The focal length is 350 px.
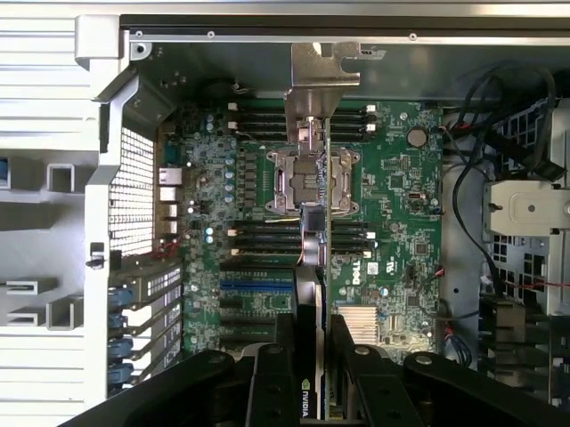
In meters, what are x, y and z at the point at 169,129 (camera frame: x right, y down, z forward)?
(-0.120, -0.091, 0.364)

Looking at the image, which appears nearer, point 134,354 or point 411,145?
point 134,354

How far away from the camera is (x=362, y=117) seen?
38.1 centimetres

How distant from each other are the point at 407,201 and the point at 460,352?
17.5 cm

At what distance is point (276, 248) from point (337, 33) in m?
0.223

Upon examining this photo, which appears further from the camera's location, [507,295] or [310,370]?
[507,295]

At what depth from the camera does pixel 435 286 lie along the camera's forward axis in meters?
0.388

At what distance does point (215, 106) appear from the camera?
38.8 cm

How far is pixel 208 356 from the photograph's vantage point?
0.108 m

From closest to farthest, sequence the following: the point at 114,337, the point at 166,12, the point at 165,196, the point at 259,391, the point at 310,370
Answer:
1. the point at 259,391
2. the point at 310,370
3. the point at 166,12
4. the point at 114,337
5. the point at 165,196

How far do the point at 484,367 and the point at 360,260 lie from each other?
6.09 inches

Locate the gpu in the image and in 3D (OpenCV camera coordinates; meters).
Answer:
(312, 293), at (0.011, 0.033, 0.152)

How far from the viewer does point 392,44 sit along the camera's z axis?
0.797 feet

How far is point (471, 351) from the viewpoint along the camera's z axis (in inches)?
15.18

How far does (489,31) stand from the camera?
0.239 metres

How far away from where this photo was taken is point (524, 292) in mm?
336

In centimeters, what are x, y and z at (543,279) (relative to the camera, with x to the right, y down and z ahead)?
(22.9, 5.6, 30.9)

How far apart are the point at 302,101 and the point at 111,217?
0.558 ft
